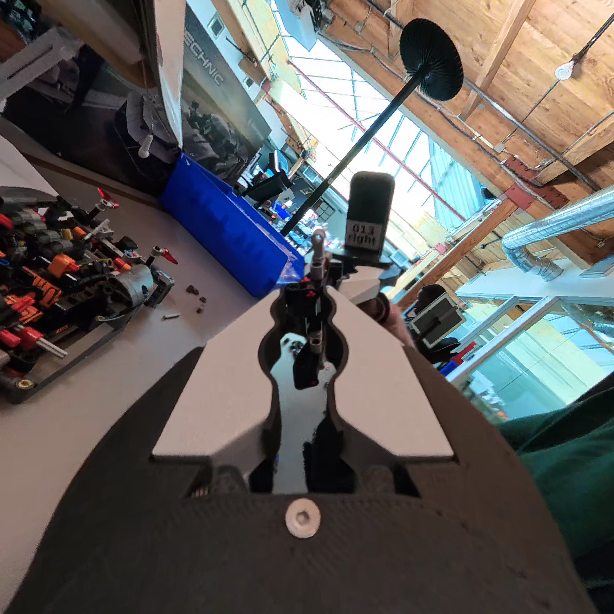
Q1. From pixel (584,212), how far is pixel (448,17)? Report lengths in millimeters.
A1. Roughly 2504 millimeters.

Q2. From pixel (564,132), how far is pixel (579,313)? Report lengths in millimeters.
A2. Roughly 2113 millimeters.

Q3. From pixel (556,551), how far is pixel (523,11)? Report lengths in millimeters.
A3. Roughly 3821 millimeters.

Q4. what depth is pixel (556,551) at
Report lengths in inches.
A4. Roughly 1.9 inches.

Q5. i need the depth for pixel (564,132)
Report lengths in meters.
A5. Roughly 3.148 meters.

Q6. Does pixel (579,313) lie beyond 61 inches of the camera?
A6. Yes.

